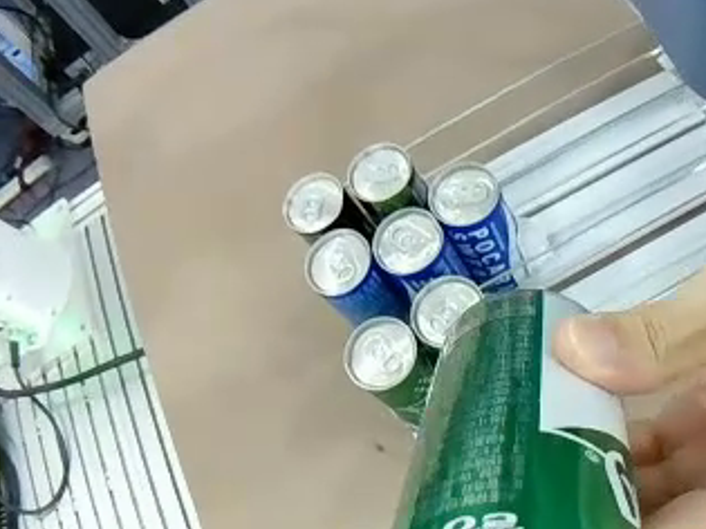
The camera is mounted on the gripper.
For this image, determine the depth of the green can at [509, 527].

It's roughly 11.1 cm from the lens.

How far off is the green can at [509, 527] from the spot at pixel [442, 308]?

Just about 43.2 cm.

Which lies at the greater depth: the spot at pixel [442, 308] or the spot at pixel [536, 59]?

That's the spot at pixel [536, 59].

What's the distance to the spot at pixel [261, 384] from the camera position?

About 73.8 cm.

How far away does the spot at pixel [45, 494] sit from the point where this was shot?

About 95.5 cm.

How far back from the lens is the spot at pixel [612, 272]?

Roughly 64.6 cm.

